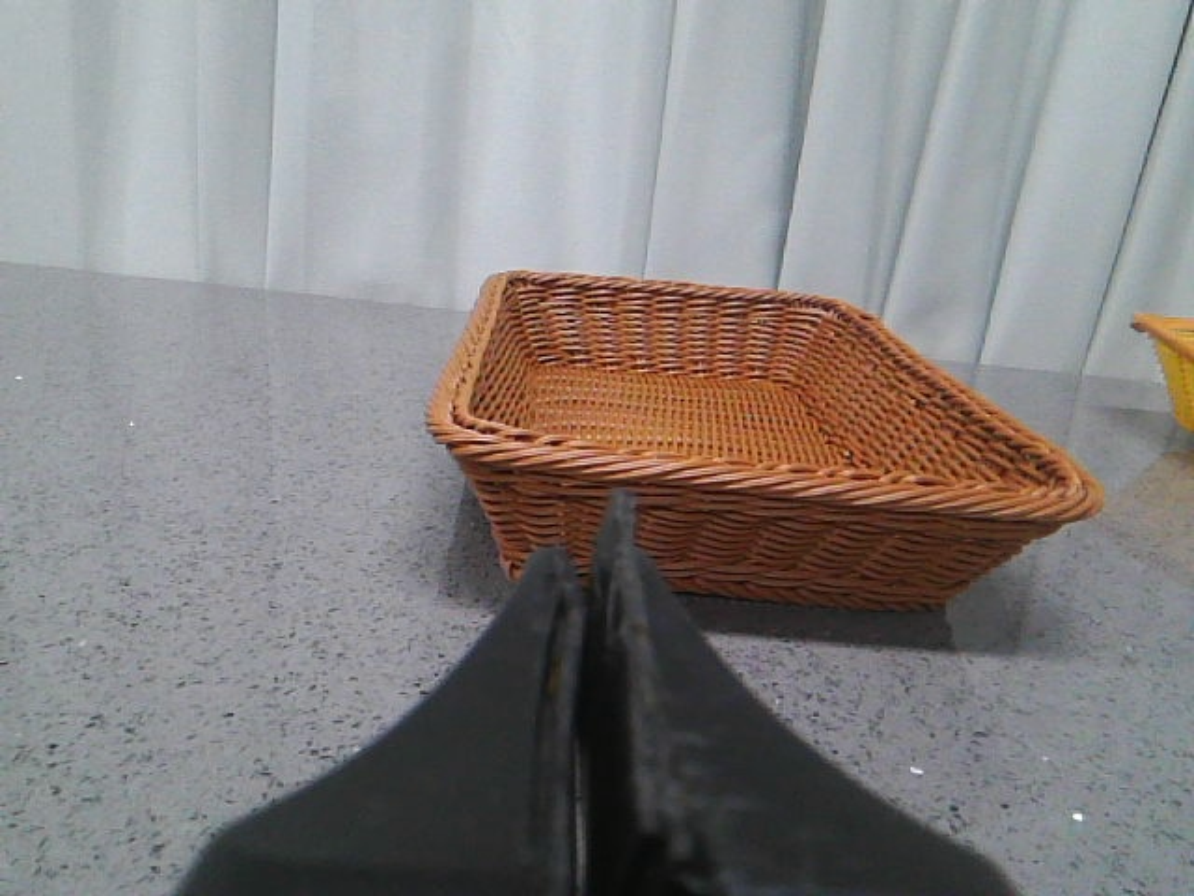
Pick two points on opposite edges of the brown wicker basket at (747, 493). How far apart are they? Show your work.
Actual span ≈ 24.0 cm
Opposite edges: (427, 414), (1090, 475)
Span in pixels = √((1090 - 427)² + (475 - 414)²) = 666 px
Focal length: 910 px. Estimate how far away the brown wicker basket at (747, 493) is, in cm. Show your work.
Distance = focal length × actual span / span in pixels = 910 × 24.0 / 666 = 32.8 cm
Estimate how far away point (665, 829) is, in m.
0.059
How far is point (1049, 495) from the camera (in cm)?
31.4
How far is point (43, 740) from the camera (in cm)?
24.2
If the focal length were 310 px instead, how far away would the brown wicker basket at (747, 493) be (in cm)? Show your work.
Distance = focal length × actual span / span in pixels = 310 × 24.0 / 666 = 11.2 cm
